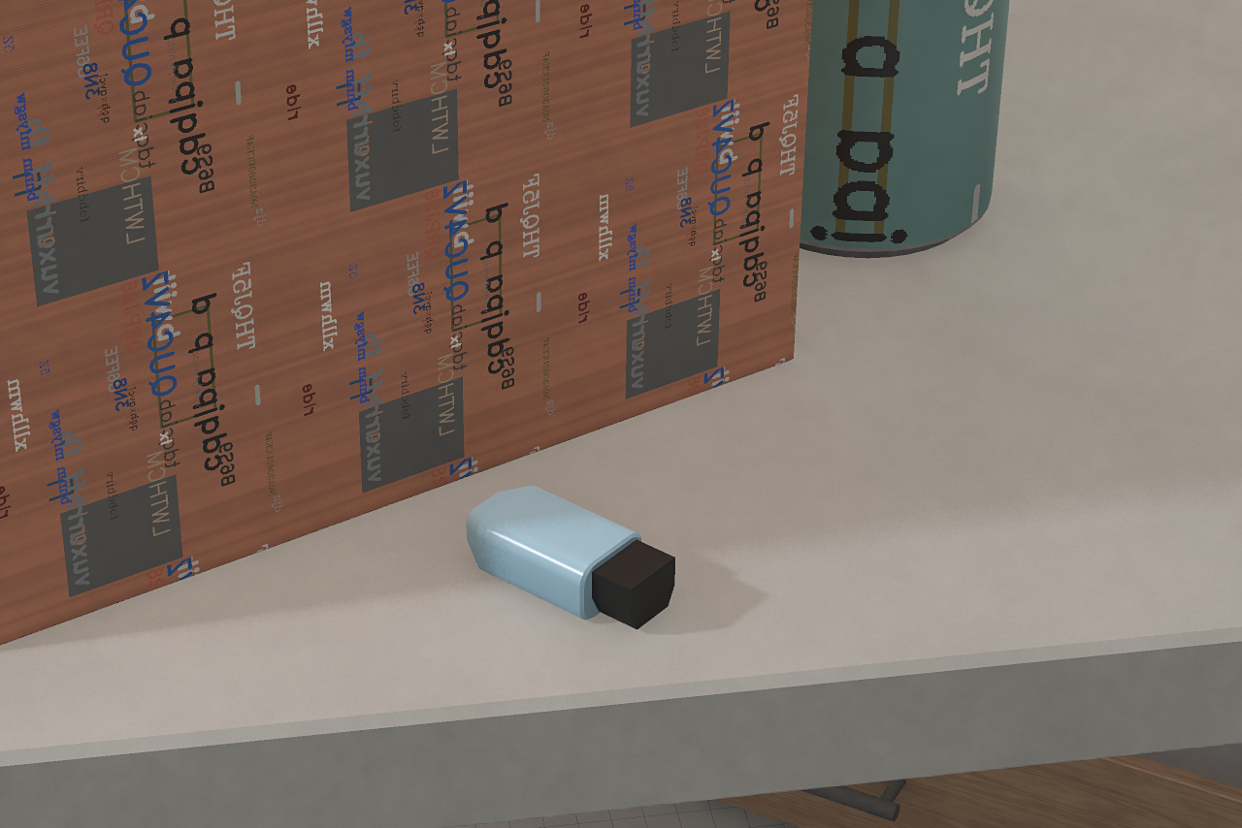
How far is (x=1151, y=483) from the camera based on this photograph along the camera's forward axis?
2.024 feet

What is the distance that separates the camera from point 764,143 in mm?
619

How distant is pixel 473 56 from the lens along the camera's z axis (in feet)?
1.849

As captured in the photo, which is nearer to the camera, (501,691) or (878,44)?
(501,691)

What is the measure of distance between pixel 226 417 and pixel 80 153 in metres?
0.070

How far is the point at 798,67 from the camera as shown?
61.5cm

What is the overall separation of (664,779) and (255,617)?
8.7cm

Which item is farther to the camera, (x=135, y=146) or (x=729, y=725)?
(x=729, y=725)

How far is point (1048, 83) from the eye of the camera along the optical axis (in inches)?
30.65

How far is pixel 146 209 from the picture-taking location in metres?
0.536

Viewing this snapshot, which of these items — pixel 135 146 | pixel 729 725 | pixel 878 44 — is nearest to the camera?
pixel 135 146

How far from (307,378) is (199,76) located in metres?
0.074

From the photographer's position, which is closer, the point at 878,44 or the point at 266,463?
the point at 266,463

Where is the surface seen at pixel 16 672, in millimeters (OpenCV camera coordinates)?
(-116, 50, 557)

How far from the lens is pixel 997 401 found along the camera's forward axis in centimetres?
64.3

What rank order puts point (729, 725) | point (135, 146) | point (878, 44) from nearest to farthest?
point (135, 146)
point (729, 725)
point (878, 44)

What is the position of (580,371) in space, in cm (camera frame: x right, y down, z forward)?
(-0.9, -0.9, 61.9)

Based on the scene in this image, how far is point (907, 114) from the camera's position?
67.3 centimetres

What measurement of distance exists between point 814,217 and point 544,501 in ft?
0.453

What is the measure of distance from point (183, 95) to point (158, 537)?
3.72 inches

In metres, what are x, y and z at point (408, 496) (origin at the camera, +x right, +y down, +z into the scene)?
(-0.044, 0.017, 0.607)

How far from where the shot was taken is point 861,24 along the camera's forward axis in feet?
2.165

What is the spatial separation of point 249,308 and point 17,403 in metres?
0.049
